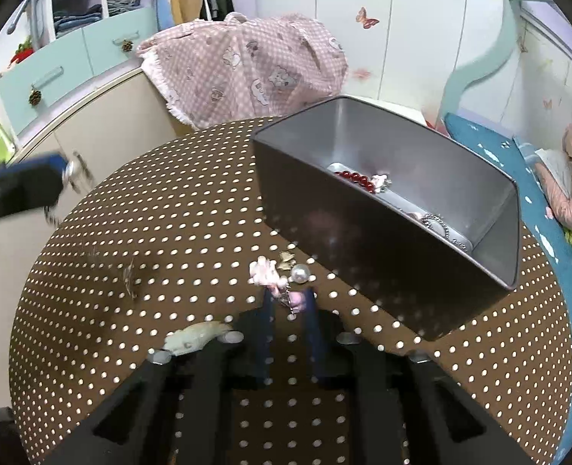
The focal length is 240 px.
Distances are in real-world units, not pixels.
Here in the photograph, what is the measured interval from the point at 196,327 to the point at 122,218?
0.446ft

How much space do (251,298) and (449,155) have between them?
15.5 cm

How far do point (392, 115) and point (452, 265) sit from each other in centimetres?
11.3

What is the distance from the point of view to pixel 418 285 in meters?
0.090

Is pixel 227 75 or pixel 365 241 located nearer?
pixel 365 241

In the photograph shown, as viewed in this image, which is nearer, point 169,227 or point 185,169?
point 169,227

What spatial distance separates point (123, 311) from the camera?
0.403 ft

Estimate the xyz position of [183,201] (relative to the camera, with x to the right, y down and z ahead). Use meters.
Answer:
(-0.086, -0.026, 0.184)

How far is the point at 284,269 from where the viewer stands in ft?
0.462

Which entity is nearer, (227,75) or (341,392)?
(341,392)

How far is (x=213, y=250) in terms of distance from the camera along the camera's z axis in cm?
15.2

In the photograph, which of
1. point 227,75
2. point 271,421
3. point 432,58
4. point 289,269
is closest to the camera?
point 271,421

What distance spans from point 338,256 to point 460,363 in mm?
102

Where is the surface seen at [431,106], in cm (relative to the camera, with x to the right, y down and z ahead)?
(83.0, -72.4, 101.2)

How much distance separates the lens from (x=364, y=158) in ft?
0.584

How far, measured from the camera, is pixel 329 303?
12.7 centimetres

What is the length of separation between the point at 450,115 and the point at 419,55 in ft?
1.230

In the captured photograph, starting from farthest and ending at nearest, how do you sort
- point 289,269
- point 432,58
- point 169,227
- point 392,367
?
1. point 432,58
2. point 169,227
3. point 289,269
4. point 392,367

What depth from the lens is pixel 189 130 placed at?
2.878ft

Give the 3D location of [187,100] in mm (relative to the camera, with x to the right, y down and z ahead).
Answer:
(-357, -479, 707)

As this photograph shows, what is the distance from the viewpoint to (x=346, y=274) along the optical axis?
128mm

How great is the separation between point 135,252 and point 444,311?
201 mm

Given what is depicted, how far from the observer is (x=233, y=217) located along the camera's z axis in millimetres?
170
